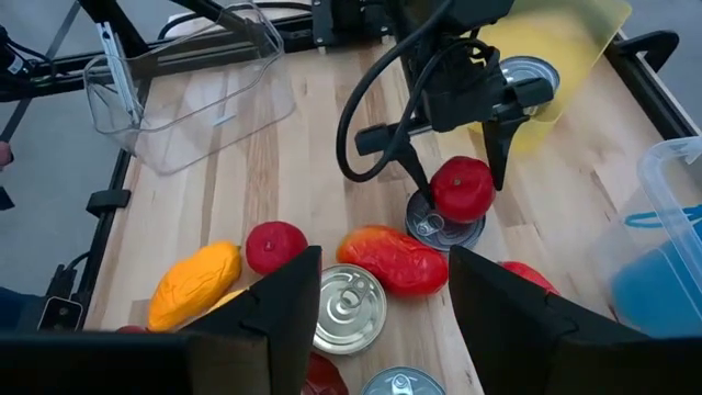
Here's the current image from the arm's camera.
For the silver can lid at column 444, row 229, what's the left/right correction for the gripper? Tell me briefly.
Roughly 8.9cm right.
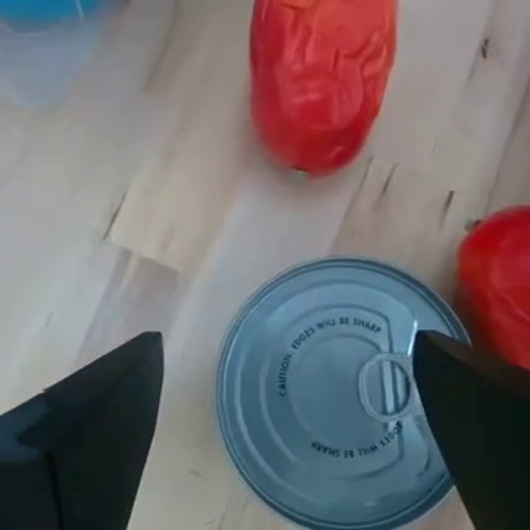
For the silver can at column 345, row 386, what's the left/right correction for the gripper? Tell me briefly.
Roughly 2.0cm right.
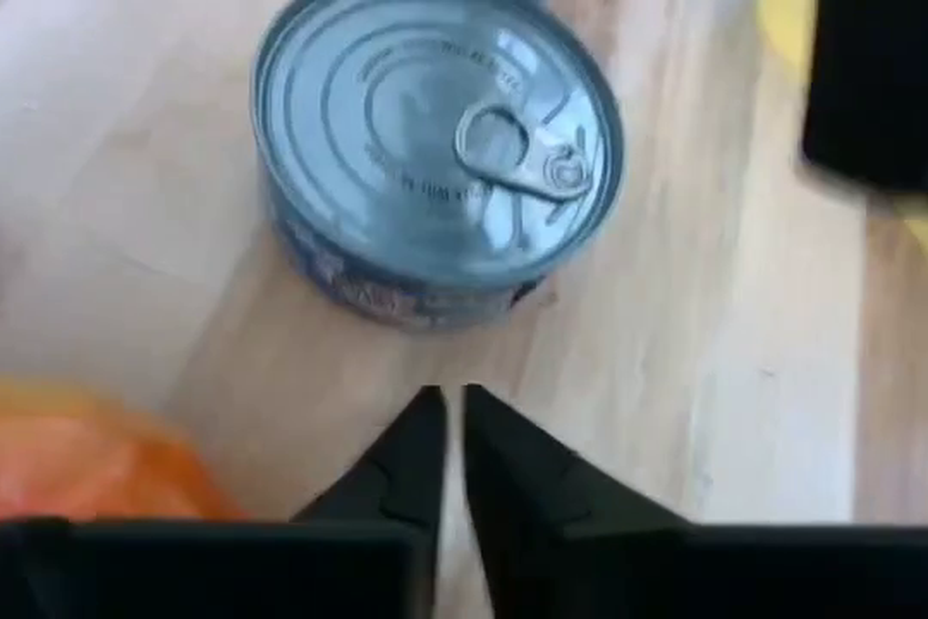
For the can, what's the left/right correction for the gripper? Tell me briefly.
Roughly 0.3cm left.
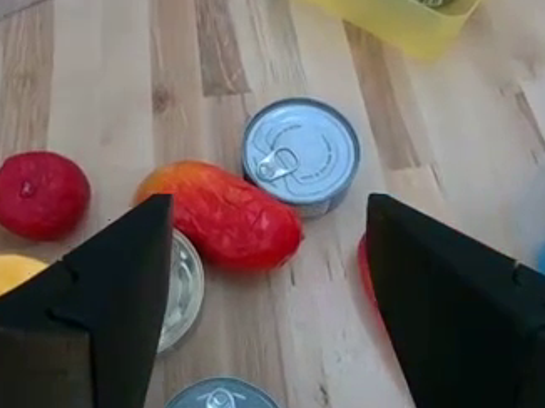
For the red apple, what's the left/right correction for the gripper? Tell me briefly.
Roughly 13.3cm left.
